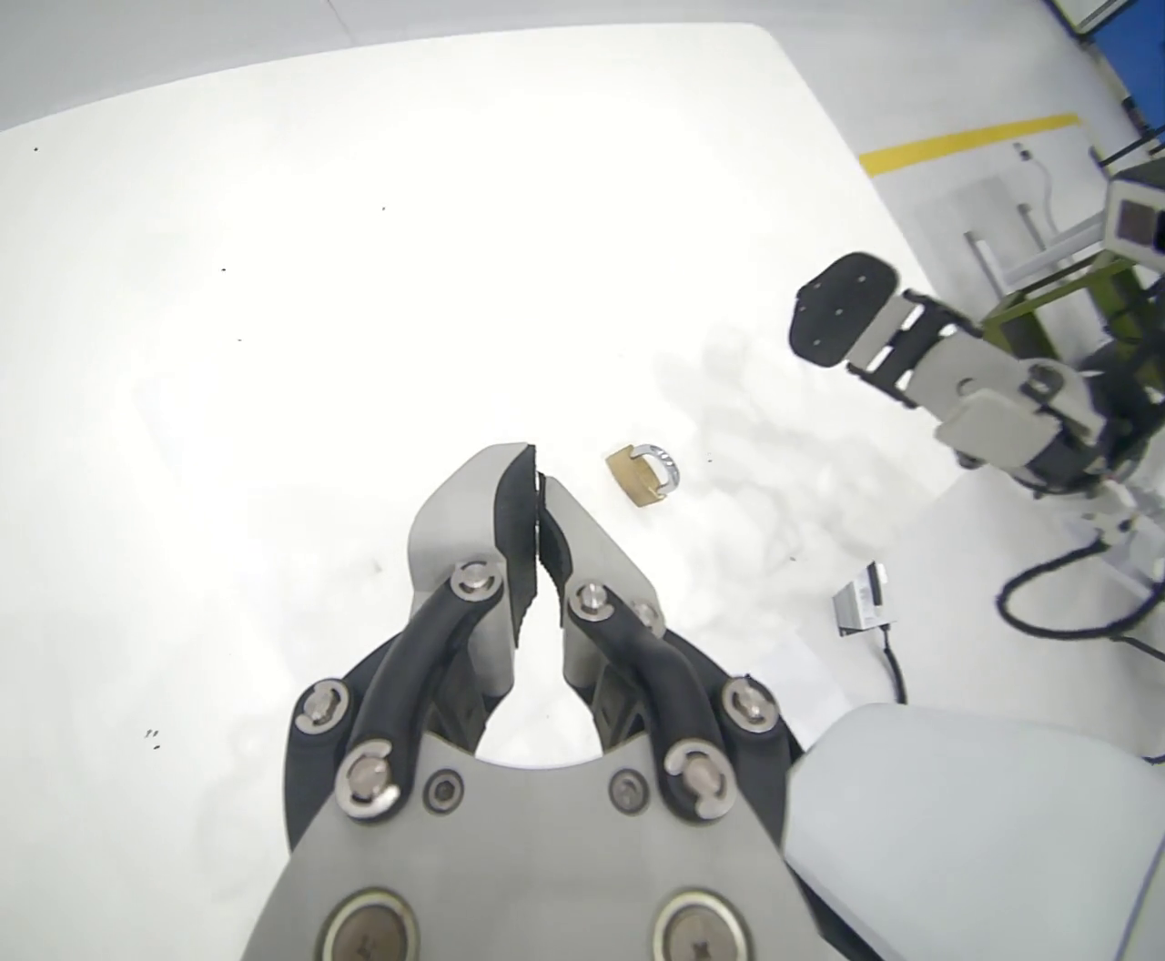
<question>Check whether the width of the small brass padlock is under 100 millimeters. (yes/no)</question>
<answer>Yes.</answer>
